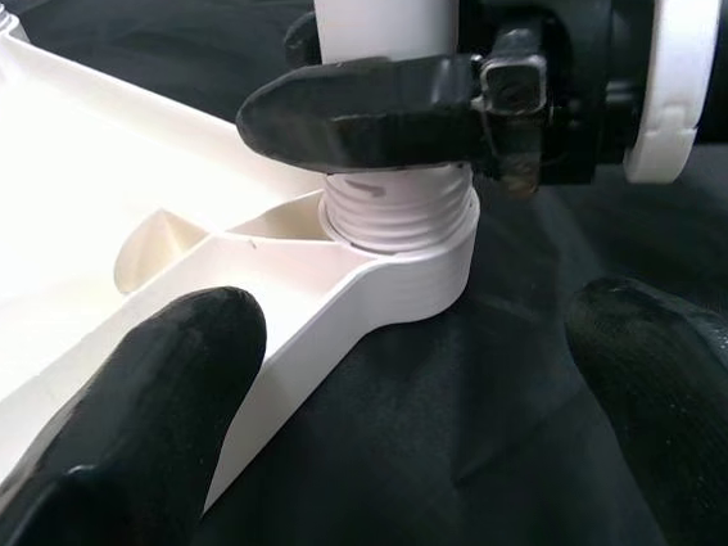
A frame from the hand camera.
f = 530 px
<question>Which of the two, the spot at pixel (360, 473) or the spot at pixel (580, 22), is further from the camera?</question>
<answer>spot at pixel (360, 473)</answer>
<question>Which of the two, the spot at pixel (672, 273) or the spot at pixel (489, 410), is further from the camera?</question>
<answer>spot at pixel (672, 273)</answer>
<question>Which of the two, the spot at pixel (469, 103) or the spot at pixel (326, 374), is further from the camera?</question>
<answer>spot at pixel (326, 374)</answer>
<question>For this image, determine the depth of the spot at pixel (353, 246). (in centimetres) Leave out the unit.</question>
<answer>16.3</answer>
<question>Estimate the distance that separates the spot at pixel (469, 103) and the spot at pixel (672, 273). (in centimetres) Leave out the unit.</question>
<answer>12.7</answer>
